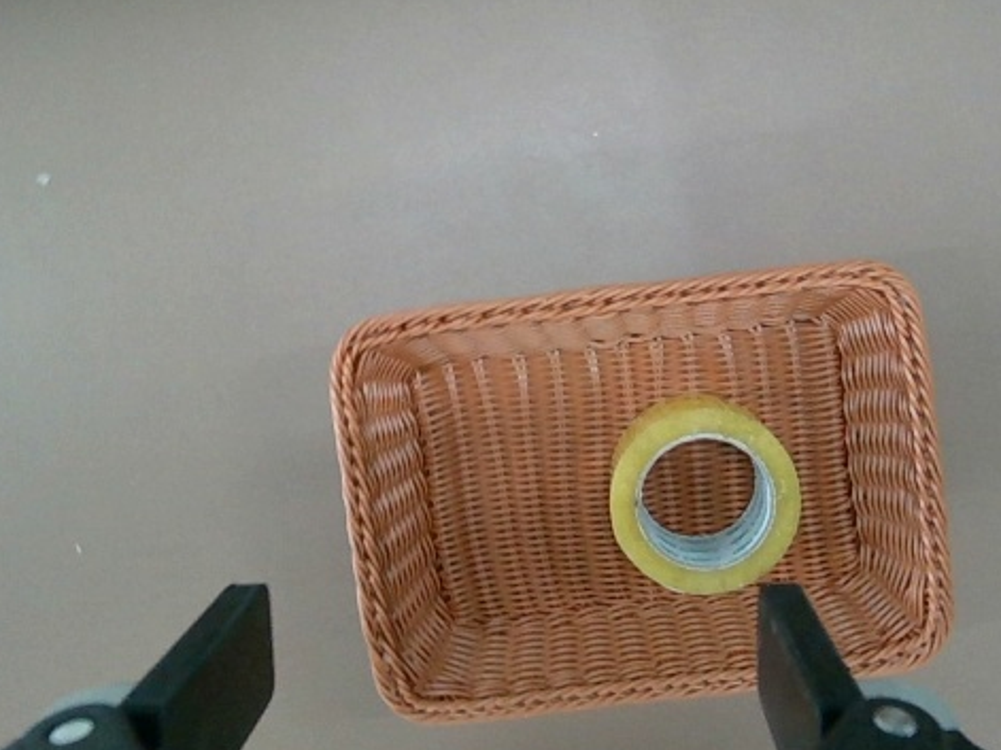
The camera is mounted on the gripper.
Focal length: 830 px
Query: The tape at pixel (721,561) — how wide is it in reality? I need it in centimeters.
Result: 10.9 cm
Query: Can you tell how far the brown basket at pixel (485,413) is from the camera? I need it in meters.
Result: 0.531 m
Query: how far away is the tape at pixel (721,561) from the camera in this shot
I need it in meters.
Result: 0.485 m
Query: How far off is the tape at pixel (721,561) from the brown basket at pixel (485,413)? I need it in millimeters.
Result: 171 mm
